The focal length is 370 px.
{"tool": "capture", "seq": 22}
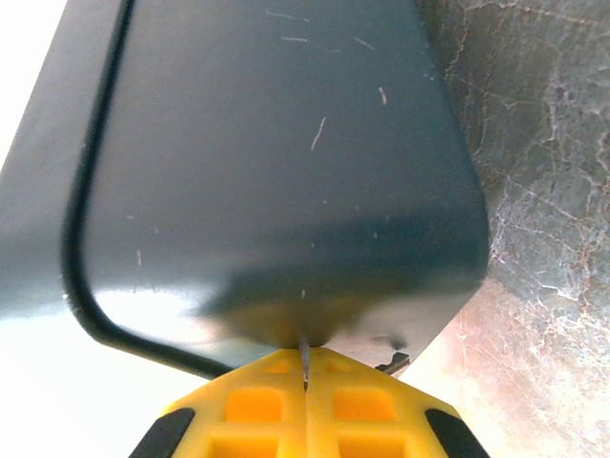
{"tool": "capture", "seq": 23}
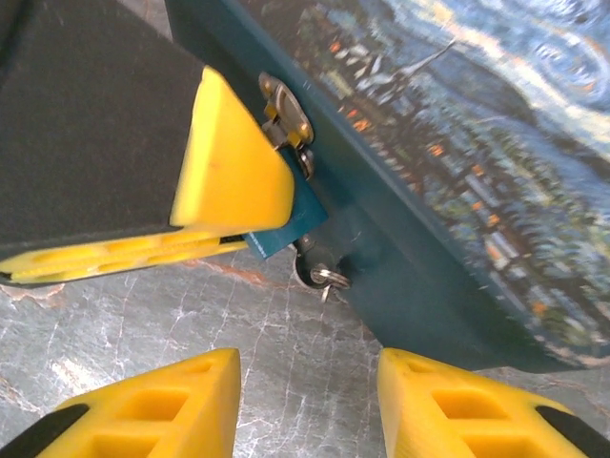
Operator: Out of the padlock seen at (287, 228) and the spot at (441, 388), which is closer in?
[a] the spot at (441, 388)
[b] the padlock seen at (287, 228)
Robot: [a]
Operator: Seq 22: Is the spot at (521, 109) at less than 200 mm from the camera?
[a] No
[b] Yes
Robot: [b]
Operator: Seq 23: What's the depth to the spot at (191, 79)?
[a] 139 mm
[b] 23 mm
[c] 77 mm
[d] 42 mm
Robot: [c]
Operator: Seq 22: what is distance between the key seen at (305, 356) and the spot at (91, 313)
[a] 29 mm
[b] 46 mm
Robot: [b]
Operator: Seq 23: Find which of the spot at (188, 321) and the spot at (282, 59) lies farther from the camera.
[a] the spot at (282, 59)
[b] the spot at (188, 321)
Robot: [b]
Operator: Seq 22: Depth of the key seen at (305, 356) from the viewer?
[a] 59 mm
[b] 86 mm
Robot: [b]
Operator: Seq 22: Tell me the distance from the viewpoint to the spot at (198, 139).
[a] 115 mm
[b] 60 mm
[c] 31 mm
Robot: [b]
